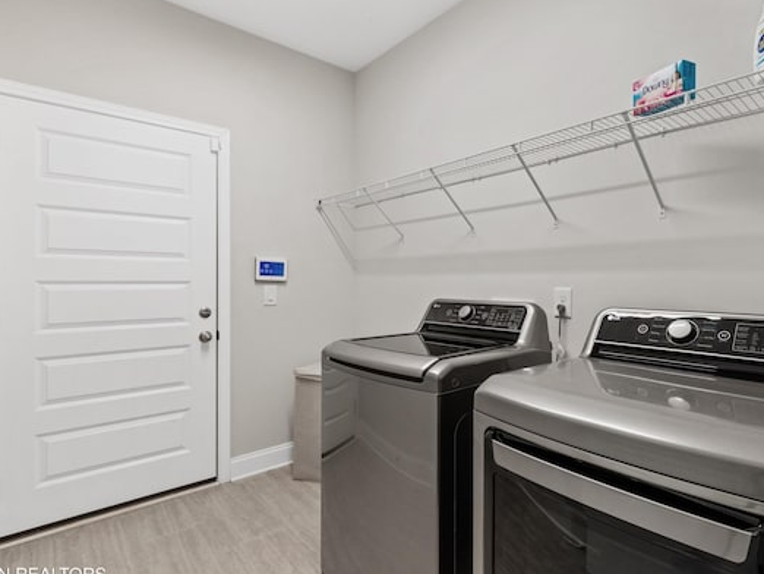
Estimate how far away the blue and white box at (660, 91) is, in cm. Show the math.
Edges: (631, 103), (696, 75)
True size ≈ 18.5 cm
Apparent size = sqrt((696 - 631)^2 + (103 - 75)^2) = 71 px
Focal length ≈ 440 px
Distance from the camera = focal length * true size / apparent size = 440 * 18.5 / 71 = 114.6 cm
